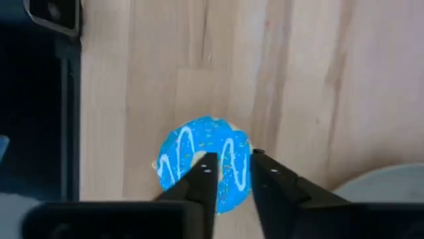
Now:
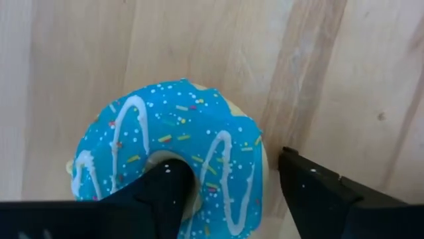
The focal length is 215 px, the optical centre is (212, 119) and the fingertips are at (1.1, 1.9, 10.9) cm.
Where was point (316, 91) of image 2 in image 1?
[278, 112]
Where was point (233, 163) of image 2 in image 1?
[236, 153]
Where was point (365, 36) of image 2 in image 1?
[300, 80]
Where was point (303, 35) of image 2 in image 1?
[267, 84]
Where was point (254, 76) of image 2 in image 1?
[243, 108]
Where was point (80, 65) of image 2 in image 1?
[152, 113]
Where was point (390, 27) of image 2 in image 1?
[312, 74]
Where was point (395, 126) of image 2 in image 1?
[326, 126]
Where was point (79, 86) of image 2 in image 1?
[152, 124]
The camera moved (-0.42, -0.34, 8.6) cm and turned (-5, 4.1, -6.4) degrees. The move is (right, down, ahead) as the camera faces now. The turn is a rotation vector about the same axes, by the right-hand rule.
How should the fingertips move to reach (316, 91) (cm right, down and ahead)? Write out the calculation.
Same point in image 1: (278, 112)
Lens distortion: small
With the camera's turn undone = (278, 112) rotated by (5, -4.1, 6.4) degrees = (263, 100)
Disparity in x = 263 - 316 = -53 px
Pixels from centre = 263 - 212 = 51 px
Depth = (focal length × move right - pixels from centre × move ahead) / disparity = (215 × (-0.42) - 51 × 8.6) / (-53) = (-90.3 - 438.6) / (-53) = -528.9 / (-53) = 10.0 cm
Right of the camera = (x - centre x) × depth / focal length = (316 - 212) × 10.0 / 215 = 4.8 cm
Down from the camera = (y - centre y) × depth / focal length = (91 - 119) × 10.0 / 215 = -1.3 cm
Offset = (right, down, depth) - fingertips = (4.8, -1.3, 10.0) - (1.1, 1.9, 10.9) = (3.7, -3.2, -0.9) cm
Between the fingers? no
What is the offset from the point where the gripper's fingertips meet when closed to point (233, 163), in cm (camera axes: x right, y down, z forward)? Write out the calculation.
Same point in image 1: (236, 153)
Lens distortion: small
With the camera's turn undone = (236, 153) rotated by (5, -4.1, 6.4) degrees = (218, 135)
Disparity in y = 135 - 163 = -28 px
Pixels from centre = 135 - 119 = 16 px
Depth = (focal length × move down - pixels from centre × move ahead) / disparity = (215 × (-0.34) - 16 × 8.6) / (-28) = (-73.1 - 137.6) / (-28) = -210.7 / (-28) = 7.5 cm
Right of the camera = (x - centre x) × depth / focal length = (233 - 212) × 7.5 / 215 = 0.7 cm
Down from the camera = (y - centre y) × depth / focal length = (163 - 119) × 7.5 / 215 = 1.5 cm
Offset = (right, down, depth) - fingertips = (0.7, 1.5, 7.5) - (1.1, 1.9, 10.9) = (-0.4, -0.4, -3.4) cm
Between the fingers? maybe
